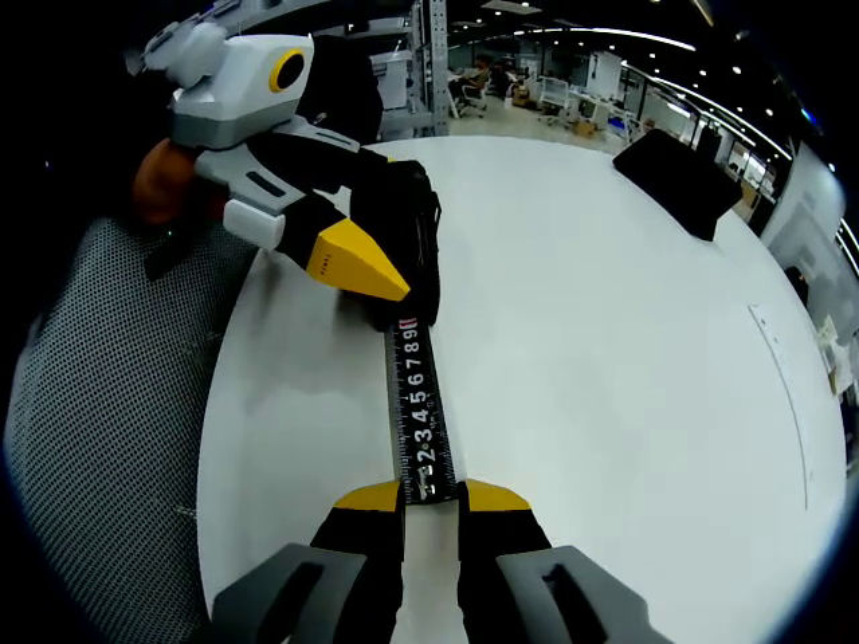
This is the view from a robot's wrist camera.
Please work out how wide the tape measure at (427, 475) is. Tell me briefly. Somewhere near 24 millimeters.
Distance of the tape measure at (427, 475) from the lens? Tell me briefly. It's about 108 millimeters away.
